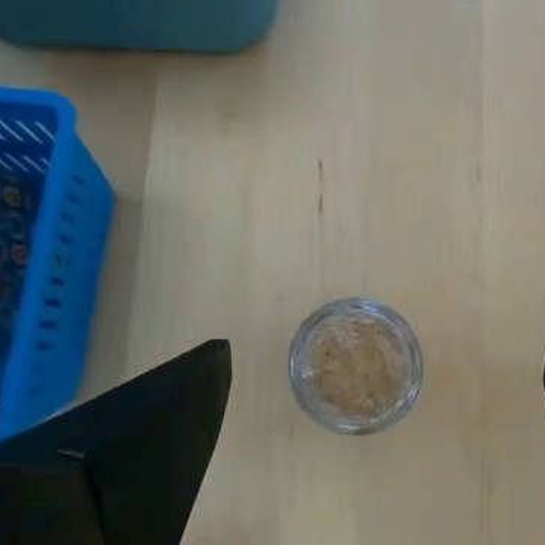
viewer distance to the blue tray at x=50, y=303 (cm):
16
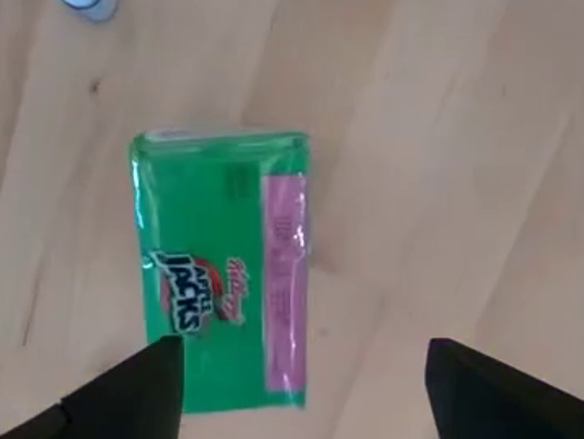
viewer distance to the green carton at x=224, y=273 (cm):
13
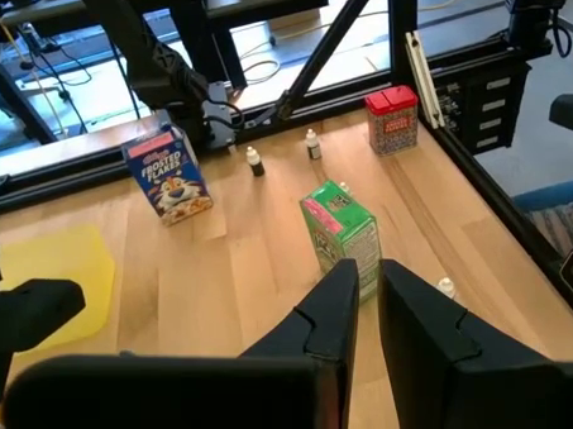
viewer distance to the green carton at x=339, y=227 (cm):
37
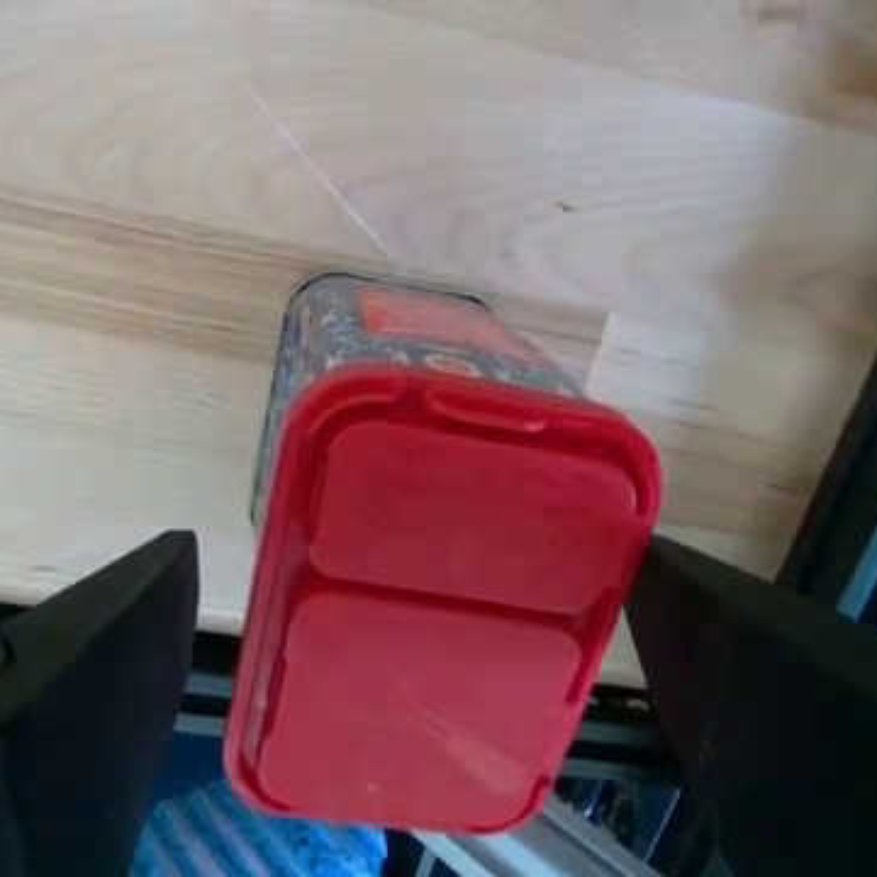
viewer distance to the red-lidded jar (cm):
10
